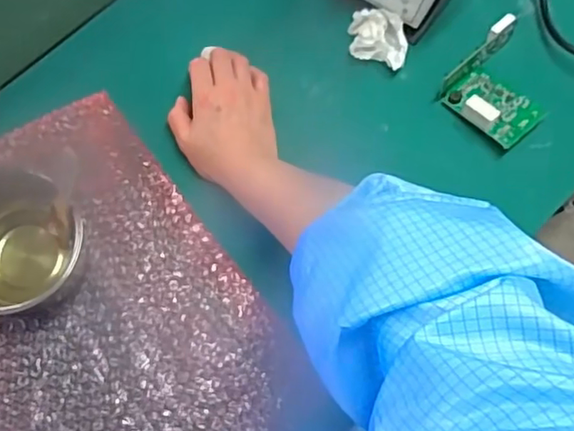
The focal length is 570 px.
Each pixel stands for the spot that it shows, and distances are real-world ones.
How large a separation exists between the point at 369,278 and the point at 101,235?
0.297 metres

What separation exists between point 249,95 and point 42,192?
0.693 ft

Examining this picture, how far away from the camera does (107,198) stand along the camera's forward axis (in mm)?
508

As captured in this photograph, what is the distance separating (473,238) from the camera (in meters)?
0.288

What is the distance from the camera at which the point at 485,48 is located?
0.588m

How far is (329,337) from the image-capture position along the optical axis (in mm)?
295

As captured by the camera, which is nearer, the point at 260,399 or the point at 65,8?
the point at 260,399

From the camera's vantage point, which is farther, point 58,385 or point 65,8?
point 65,8

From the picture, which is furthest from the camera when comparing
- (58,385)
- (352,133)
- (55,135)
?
(352,133)

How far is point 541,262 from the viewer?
281mm

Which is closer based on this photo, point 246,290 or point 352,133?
point 246,290

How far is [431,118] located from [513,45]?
118 mm

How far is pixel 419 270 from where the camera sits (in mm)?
283

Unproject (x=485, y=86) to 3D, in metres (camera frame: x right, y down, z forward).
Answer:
(0.184, -0.122, 0.584)

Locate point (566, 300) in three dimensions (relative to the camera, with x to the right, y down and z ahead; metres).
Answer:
(0.130, 0.041, 0.293)

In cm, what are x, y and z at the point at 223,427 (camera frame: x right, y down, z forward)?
(-5.5, 17.7, 46.4)

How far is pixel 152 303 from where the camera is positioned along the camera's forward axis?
0.485 metres

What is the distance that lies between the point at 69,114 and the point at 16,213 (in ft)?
0.337

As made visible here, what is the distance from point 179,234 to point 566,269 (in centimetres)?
32.1

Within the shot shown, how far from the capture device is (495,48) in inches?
23.70

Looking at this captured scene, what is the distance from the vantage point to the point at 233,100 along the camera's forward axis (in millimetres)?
514

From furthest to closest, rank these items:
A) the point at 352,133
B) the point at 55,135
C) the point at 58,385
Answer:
the point at 352,133
the point at 55,135
the point at 58,385

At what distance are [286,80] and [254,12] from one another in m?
0.086
